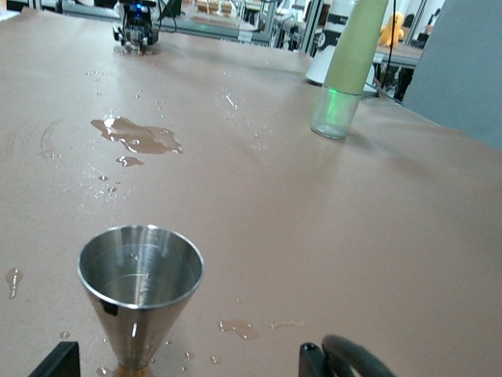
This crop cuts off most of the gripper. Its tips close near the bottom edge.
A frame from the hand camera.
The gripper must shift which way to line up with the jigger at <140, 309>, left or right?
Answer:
left
